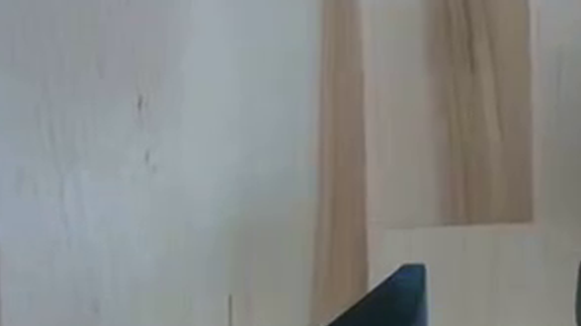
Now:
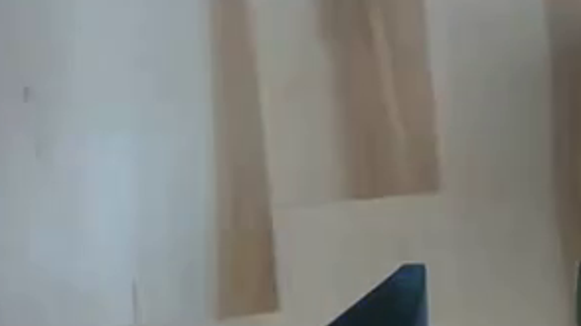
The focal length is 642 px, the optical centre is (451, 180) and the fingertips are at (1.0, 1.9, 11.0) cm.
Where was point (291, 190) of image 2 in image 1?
[388, 212]
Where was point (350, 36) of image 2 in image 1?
[455, 63]
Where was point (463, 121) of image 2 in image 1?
[559, 153]
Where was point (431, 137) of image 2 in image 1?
[528, 167]
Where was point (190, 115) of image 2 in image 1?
[295, 132]
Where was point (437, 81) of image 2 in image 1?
[537, 112]
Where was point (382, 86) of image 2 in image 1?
[483, 114]
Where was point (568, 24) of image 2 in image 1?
out of view
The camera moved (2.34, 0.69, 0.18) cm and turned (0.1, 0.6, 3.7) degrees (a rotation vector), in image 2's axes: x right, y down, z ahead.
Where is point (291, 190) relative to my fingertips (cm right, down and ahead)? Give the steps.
Same point in image 1: (388, 212)
Lens distortion: small
With the camera's turn undone = (388, 212) rotated by (-0.1, -0.6, -3.7) degrees = (383, 217)
Disparity in x = 383 - 291 = 92 px
Pixels from centre = 383 - 451 = -68 px
Depth = (focal length * move right - pixels from centre * move ahead) / disparity = (642 * 2.34 - (-68) * 0.18) / 92 = (1502.28 - (-12.24)) / 92 = 1514.52 / 92 = 16.5 cm
Right of the camera = (x - centre x) * depth / focal length = (291 - 451) * 16.5 / 642 = -4.1 cm
Down from the camera = (y - centre y) * depth / focal length = (190 - 180) * 16.5 / 642 = 0.3 cm
Offset = (right, down, depth) - fingertips = (-4.1, 0.3, 16.5) - (1.0, 1.9, 11.0) = (-5.1, -1.6, 5.5) cm
Between the fingers? no
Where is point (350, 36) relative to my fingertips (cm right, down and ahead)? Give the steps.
Same point in image 1: (455, 63)
Lens distortion: small
With the camera's turn undone = (455, 63) rotated by (-0.1, -0.6, -3.7) degrees = (441, 64)
Disparity in x = 441 - 350 = 91 px
Pixels from centre = 441 - 451 = -10 px
Depth = (focal length * move right - pixels from centre * move ahead) / disparity = (642 * 2.34 - (-10) * 0.18) / 91 = (1502.28 - (-1.8)) / 91 = 1504.08 / 91 = 16.5 cm
Right of the camera = (x - centre x) * depth / focal length = (350 - 451) * 16.5 / 642 = -2.6 cm
Down from the camera = (y - centre y) * depth / focal length = (36 - 180) * 16.5 / 642 = -3.7 cm
Offset = (right, down, depth) - fingertips = (-2.6, -3.7, 16.5) - (1.0, 1.9, 11.0) = (-3.6, -5.6, 5.5) cm
Between the fingers? no
